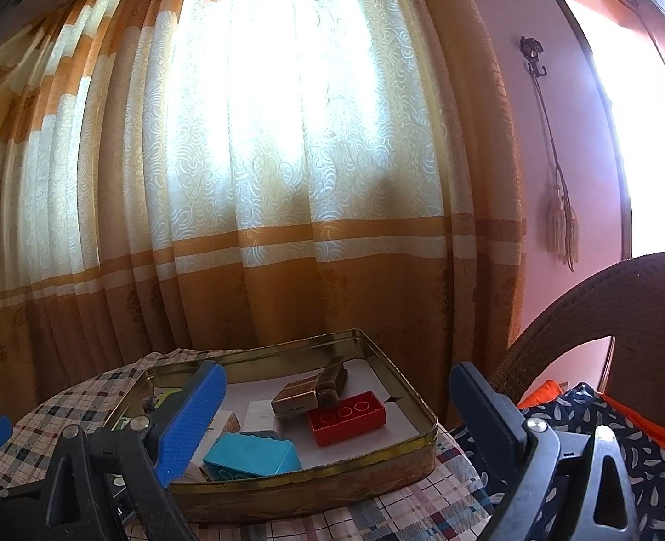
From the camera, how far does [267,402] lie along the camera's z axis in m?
0.253

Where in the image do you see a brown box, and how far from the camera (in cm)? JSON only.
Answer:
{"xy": [299, 397], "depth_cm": 22.5}

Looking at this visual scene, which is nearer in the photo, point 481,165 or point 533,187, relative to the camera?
point 481,165

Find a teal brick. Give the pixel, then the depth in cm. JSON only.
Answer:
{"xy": [253, 457], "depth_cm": 16.7}

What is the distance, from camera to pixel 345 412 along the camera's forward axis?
22.8 centimetres

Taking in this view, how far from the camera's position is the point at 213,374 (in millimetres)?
99

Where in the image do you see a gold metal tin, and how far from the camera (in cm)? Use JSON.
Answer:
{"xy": [315, 482], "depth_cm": 14.1}

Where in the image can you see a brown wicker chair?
(632,316)

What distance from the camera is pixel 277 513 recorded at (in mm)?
142

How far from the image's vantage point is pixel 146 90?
458mm

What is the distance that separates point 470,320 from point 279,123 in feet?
1.594

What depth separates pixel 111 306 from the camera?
1.736ft

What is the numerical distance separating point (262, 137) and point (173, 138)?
200 mm

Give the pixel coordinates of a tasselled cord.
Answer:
(559, 224)

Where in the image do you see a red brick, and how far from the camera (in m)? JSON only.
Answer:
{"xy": [347, 417], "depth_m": 0.218}

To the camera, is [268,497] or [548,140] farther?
[548,140]

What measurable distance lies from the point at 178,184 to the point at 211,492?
0.523 metres

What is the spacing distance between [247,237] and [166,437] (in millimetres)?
432

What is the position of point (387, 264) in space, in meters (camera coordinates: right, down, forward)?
(0.102, -0.012, 0.515)

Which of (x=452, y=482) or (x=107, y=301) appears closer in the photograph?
(x=452, y=482)

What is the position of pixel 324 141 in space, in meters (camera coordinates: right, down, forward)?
(-0.014, -0.215, 0.439)

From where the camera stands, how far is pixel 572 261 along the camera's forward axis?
0.472m

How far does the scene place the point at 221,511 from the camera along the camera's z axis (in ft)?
0.437
